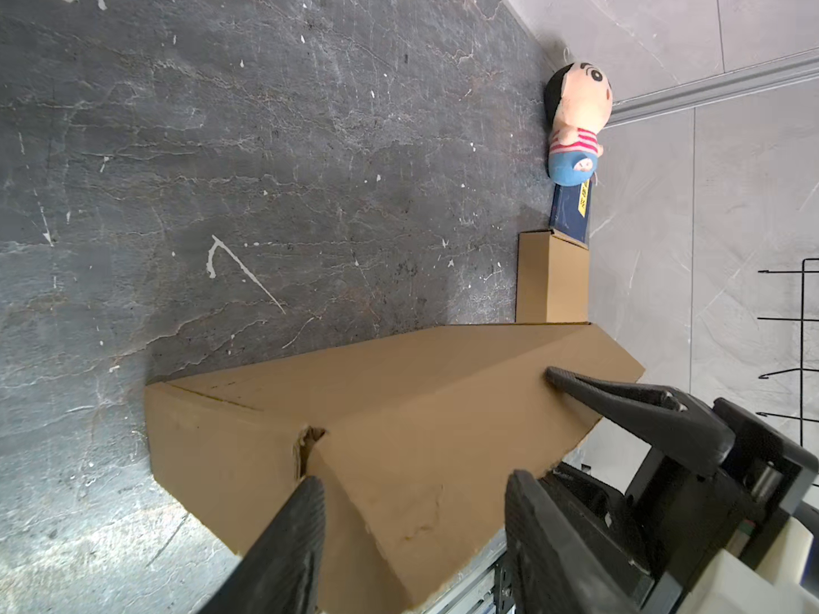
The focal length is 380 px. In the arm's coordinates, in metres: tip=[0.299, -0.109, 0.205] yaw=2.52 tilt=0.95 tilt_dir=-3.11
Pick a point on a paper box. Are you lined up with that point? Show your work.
Paper box: at (404, 429)
Spot straight below the gripper: (358, 475)
Gap right in the image ≈ 0.023 m
Gap up in the image ≈ 0.006 m
Image right, in the arm's axes = (cos(yaw), sin(yaw)) = (cos(2.52), sin(2.52)) = (-0.813, 0.582)
Image up, in the arm's axes = (-sin(yaw), cos(yaw)) = (-0.582, -0.813)
Move = gap right * image right + gap up * image up = 0.023 * (-0.813, 0.582) + 0.006 * (-0.582, -0.813) = (-0.022, 0.009) m
New position = tip + move = (0.299, -0.109) + (-0.022, 0.009) = (0.277, -0.100) m
Distance to move = sqrt((-0.022)^2 + 0.009^2) = 0.024 m
Lined up (within 0.02 m)? 0.024 >= 0.02, so no
